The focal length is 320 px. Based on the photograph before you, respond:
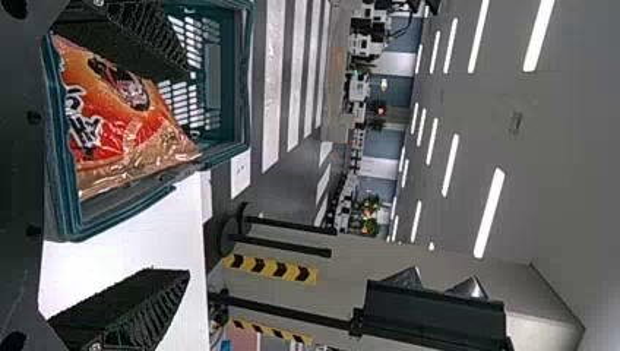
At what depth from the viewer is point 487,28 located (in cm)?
521.7

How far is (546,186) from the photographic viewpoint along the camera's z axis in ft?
9.500

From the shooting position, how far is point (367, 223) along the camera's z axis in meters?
10.969

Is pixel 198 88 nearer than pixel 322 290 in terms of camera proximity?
Yes

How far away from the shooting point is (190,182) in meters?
0.625

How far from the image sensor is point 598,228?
2.187 metres

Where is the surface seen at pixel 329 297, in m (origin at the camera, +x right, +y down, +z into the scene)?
(0.158, 1.002, 2.562)

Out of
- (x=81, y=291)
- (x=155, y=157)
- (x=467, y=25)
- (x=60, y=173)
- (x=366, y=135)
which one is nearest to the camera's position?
(x=60, y=173)

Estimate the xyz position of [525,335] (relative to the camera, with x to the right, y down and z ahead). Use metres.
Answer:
(1.556, 1.170, 2.267)

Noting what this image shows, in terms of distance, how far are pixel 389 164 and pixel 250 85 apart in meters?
12.342

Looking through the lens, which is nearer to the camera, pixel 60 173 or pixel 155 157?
pixel 60 173

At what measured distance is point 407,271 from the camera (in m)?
1.943

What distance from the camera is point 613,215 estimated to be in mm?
2078

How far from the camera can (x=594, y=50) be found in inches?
98.40

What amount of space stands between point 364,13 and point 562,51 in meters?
6.116

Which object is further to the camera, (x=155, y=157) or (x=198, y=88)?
(x=198, y=88)

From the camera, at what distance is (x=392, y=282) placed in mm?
1770

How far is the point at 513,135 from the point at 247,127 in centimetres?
407.8

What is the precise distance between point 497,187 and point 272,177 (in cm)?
276.9

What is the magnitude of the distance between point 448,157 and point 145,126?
22.667 feet

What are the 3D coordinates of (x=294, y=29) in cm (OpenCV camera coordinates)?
(-18.4, -170.9, 374.5)

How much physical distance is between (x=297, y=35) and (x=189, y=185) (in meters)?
3.721

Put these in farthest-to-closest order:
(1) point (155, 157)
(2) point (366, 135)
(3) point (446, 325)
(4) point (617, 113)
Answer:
(2) point (366, 135) → (4) point (617, 113) → (3) point (446, 325) → (1) point (155, 157)
